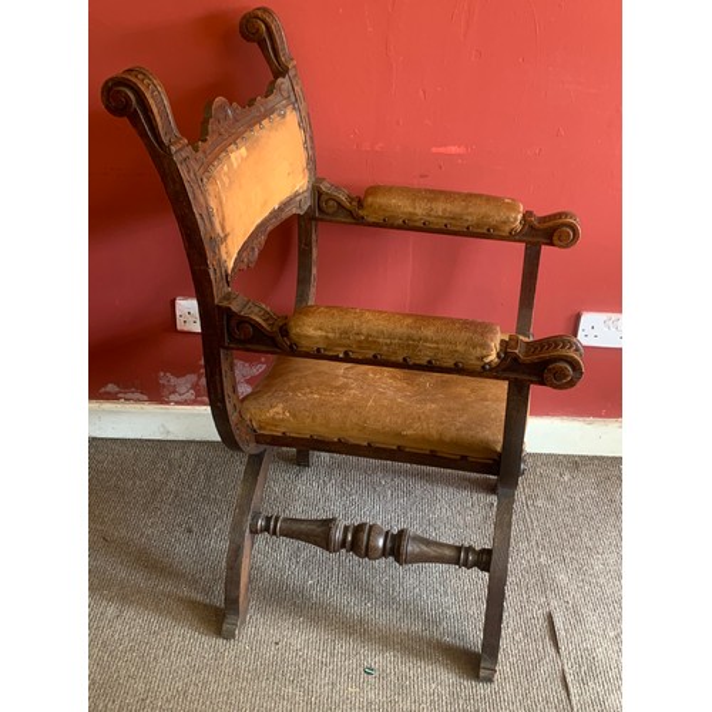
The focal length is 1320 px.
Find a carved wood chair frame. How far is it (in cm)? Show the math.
Position in the image: (274, 338)
Endpoints: (143, 70), (496, 662)
Span in the image = sqrt((496 - 143)^2 + (662 - 70)^2) = 689 px
Physical span: about 114.5 cm
Distance from the camera = focal length * physical span / span in the image = 1320 * 114.5 / 689 = 219.4 cm
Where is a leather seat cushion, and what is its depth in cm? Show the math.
Position in the image: (379, 407)
Endpoints: (245, 396), (501, 419)
Span in the image = sqrt((501 - 245)^2 + (419 - 396)^2) = 257 px
Physical span: about 44.7 cm
Distance from the camera = focal length * physical span / span in the image = 1320 * 44.7 / 257 = 229.6 cm
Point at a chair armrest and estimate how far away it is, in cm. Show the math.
Position in the image: (402, 341)
Endpoints: (220, 315), (581, 363)
Span in the image = sqrt((581 - 220)^2 + (363 - 315)^2) = 364 px
Physical span: about 57.2 cm
Distance from the camera = focal length * physical span / span in the image = 1320 * 57.2 / 364 = 207.4 cm
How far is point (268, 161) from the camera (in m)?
2.312
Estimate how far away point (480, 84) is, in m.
2.553
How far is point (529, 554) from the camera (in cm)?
263.6
